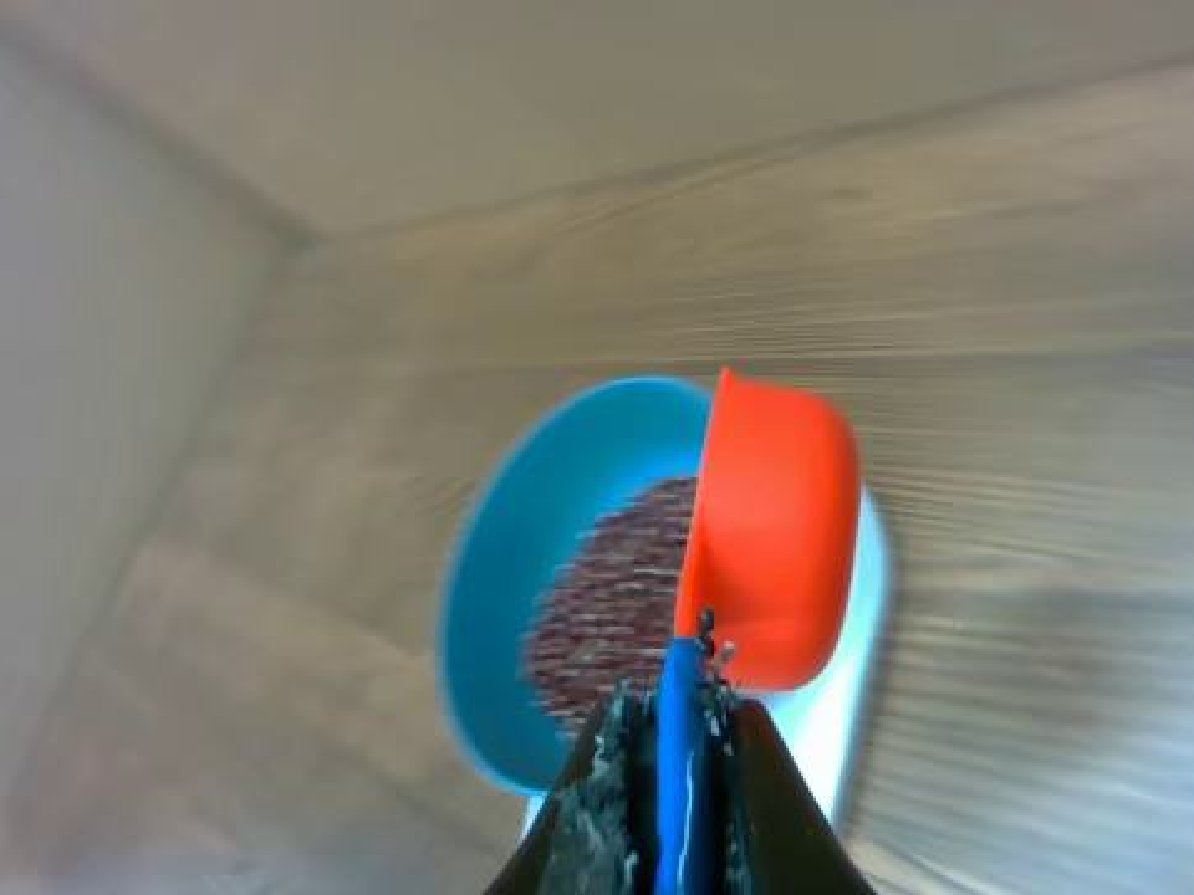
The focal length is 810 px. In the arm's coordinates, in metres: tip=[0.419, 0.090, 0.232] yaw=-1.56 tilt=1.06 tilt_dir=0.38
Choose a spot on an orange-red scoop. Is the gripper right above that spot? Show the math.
Orange-red scoop: pixel (767, 570)
Going straight down, the gripper lands at: (1091, 848)
Gap right in the image ≈ -0.008 m
Gap up in the image ≈ 0.033 m
Image right, in the arm's axes = (cos(yaw), sin(yaw)) = (cos(-1.56), sin(-1.56)) = (0.011, -1.000)
Image up, in the arm's axes = (-sin(yaw), cos(yaw)) = (1.000, 0.011)
Move = gap right · image right + gap up · image up = -0.008 · (0.011, -1.000) + 0.033 · (1.000, 0.011) = (0.033, 0.008) m
New position = tip + move = (0.419, 0.090) + (0.033, 0.008) = (0.452, 0.098) m
Distance to move = √(0.033² + 0.008²) = 0.034 m
Lined up (within 0.02 m)? 0.034 ≥ 0.02, so no
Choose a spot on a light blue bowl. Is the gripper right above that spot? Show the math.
Light blue bowl: pixel (618, 438)
Going straight down, the gripper lands at: (1091, 848)
Gap right in the image ≈ -0.157 m
Gap up in the image ≈ 0.173 m
Image right, in the arm's axes = (cos(yaw), sin(yaw)) = (cos(-1.56), sin(-1.56)) = (0.011, -1.000)
Image up, in the arm's axes = (-sin(yaw), cos(yaw)) = (1.000, 0.011)
Move = gap right · image right + gap up · image up = -0.157 · (0.011, -1.000) + 0.173 · (1.000, 0.011) = (0.171, 0.159) m
New position = tip + move = (0.419, 0.090) + (0.171, 0.159) = (0.590, 0.249) m
Distance to move = √(0.171² + 0.159²) = 0.233 m
Lined up (within 0.02 m)? 0.233 ≥ 0.02, so no
